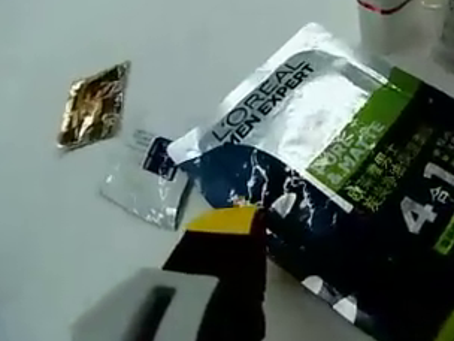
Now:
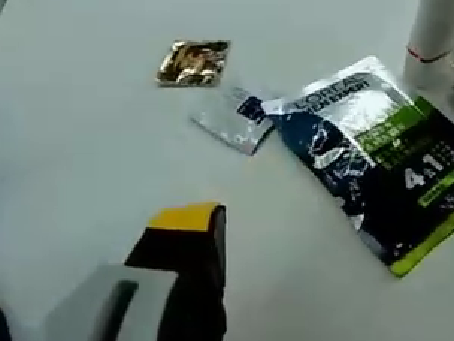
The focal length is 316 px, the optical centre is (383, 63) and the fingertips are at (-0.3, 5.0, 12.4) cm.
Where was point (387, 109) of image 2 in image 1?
[350, 104]
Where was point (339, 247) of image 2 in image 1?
out of view
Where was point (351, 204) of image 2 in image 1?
[331, 283]
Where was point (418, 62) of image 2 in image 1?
[378, 15]
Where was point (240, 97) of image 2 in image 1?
[144, 143]
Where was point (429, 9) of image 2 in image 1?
out of view
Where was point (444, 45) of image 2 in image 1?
out of view
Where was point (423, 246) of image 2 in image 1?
out of view
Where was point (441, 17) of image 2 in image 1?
out of view
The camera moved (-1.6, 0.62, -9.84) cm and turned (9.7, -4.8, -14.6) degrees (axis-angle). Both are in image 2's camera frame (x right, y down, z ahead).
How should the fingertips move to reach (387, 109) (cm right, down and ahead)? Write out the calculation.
Same point in image 1: (350, 104)
Lens distortion: small
Corrected for the turn = (350, 104) rotated by (-9.7, 4.8, 14.6) degrees = (359, 152)
Shift in y = 152 - 109 = 43 px
Pixels from centre = 152 - 63 = 89 px
Depth = (focal length × move down - pixels from centre × move ahead) / shift = (316 × 0.62 - 89 × (-9.84)) / 43 = (195.92 - (-875.76)) / 43 = 1071.68 / 43 = 24.9 cm
Right of the camera = (x - centre x) × depth / focal length = (387 - 383) × 24.9 / 316 = 0.3 cm
Down from the camera = (y - centre y) × depth / focal length = (109 - 63) × 24.9 / 316 = 3.6 cm
From the fingertips = (right, down, depth) - fingertips = (0.3, 3.6, 24.9) - (-0.3, 5.0, 12.4) = (0.6, -1.4, 12.5) cm
Would closing now pinch that exact spot? no
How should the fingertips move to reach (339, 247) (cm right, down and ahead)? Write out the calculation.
Same point in image 1: out of view, so can't triangulate
Depth ≈ 16.6 cm
Right of the camera ≈ -2.6 cm
Down from the camera ≈ 11.1 cm
From the fingertips = (right, down, depth) - fingertips = (-2.6, 11.1, 16.6) - (-0.3, 5.0, 12.4) = (-2.3, 6.1, 4.2) cm
Would closing now pinch that exact spot? no
